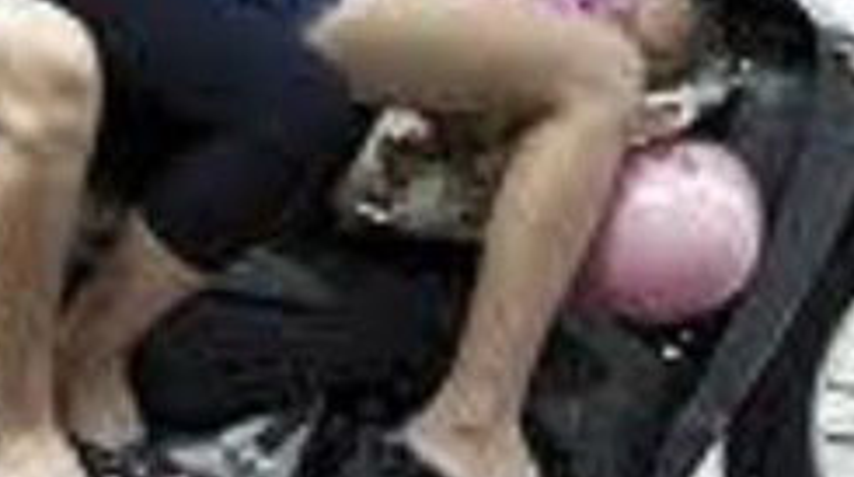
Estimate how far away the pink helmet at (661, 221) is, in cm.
448.4
